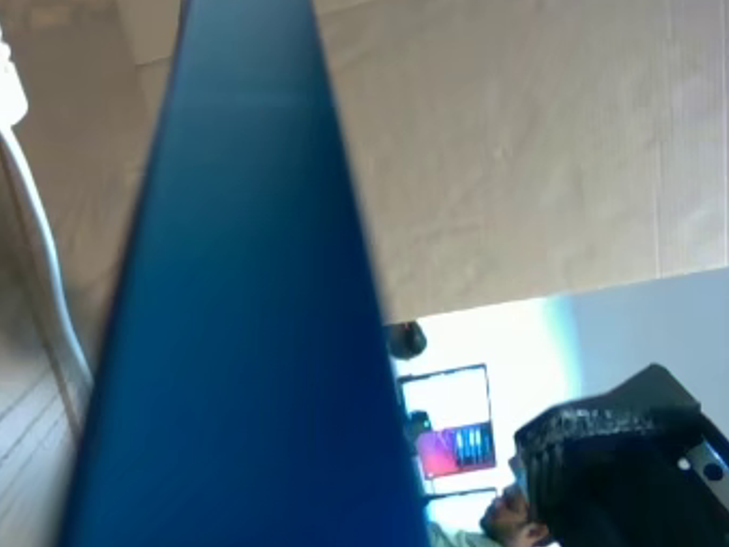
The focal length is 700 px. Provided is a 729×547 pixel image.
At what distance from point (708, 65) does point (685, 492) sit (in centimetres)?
72.6

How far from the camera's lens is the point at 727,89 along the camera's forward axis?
2.837 ft

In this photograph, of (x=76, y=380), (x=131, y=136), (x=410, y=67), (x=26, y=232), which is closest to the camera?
(x=26, y=232)

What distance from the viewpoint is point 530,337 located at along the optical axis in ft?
11.488

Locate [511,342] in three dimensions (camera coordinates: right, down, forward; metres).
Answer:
(0.679, 0.331, 3.498)

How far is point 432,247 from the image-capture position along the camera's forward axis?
3.110 feet

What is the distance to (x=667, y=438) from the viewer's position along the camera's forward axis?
263 mm

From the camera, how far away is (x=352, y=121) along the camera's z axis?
878mm

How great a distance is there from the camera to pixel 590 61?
2.797 feet

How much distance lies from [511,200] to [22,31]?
604 mm

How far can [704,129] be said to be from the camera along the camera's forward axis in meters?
0.881

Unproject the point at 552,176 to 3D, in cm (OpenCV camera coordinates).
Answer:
(22.3, -11.7, 90.6)

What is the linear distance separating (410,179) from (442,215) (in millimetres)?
64

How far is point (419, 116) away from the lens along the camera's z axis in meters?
0.877

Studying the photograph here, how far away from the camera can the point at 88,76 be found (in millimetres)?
687

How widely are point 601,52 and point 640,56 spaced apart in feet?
0.138

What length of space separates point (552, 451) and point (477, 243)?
0.694m

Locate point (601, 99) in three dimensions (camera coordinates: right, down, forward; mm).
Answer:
(268, -201, 868)

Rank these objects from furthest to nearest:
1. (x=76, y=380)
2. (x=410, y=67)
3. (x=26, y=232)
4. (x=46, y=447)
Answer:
(x=410, y=67)
(x=76, y=380)
(x=26, y=232)
(x=46, y=447)

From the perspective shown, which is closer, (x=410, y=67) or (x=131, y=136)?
(x=131, y=136)

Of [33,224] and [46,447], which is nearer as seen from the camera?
[46,447]

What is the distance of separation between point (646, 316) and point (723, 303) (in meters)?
0.333

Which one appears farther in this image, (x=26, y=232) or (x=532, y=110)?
(x=532, y=110)
